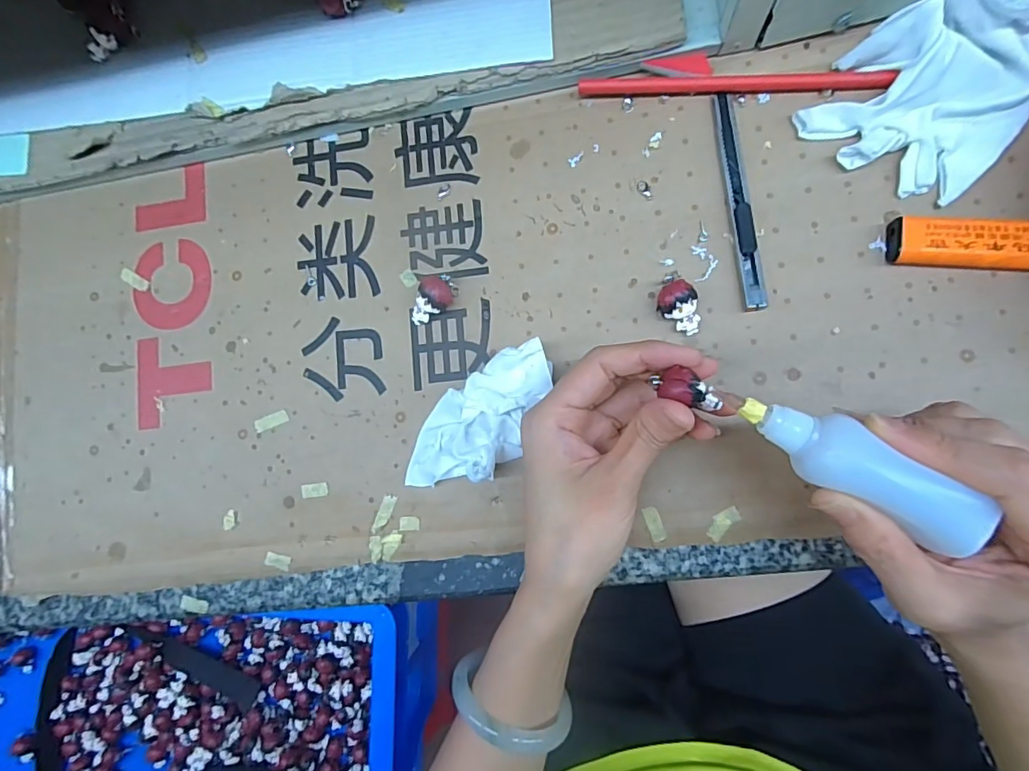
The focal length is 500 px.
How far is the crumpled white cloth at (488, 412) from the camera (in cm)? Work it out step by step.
Edges: (405, 485), (552, 368)
True size ≈ 10.2 cm
Apparent size = √((552 − 405)² + (485 − 368)²) = 188 px
Distance from the camera = focal length × true size / apparent size = 500 × 10.2 / 188 = 27.1 cm
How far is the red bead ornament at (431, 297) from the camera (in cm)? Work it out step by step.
Edges: (428, 275), (428, 323)
True size ≈ 2.8 cm
Apparent size = 323 − 275 = 48 px
Distance from the camera = focal length × true size / apparent size = 500 × 2.8 / 48 = 29.2 cm
